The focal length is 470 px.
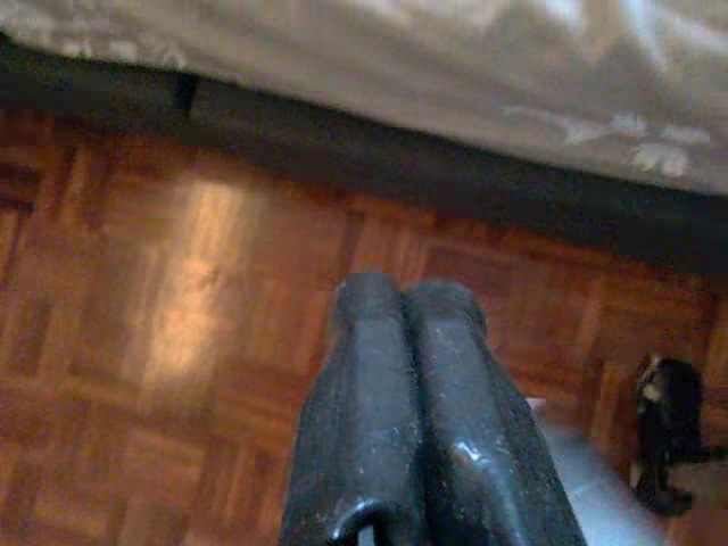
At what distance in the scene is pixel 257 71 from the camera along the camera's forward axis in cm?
36.8

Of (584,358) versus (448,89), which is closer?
(448,89)

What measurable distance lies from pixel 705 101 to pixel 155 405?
2.537ft

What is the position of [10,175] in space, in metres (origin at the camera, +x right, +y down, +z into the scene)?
(-0.614, -0.167, 0.788)

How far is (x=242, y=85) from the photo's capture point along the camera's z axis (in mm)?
430

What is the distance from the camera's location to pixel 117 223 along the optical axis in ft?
2.467

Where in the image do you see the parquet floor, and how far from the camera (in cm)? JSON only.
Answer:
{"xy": [171, 341], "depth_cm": 73.0}

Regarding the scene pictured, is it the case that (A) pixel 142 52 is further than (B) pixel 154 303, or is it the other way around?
(B) pixel 154 303

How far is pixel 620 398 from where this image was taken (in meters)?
0.648

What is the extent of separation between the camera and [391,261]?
691 millimetres

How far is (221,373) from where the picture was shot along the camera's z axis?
2.344 feet

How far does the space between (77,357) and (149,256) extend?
0.207m

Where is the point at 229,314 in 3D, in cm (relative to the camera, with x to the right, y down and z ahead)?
(-21.4, 6.6, 71.9)

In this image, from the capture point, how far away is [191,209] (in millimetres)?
736

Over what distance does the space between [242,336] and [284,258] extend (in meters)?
0.137

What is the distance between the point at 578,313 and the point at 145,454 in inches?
27.65

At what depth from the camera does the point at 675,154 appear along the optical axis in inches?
13.37

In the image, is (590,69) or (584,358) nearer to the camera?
(590,69)
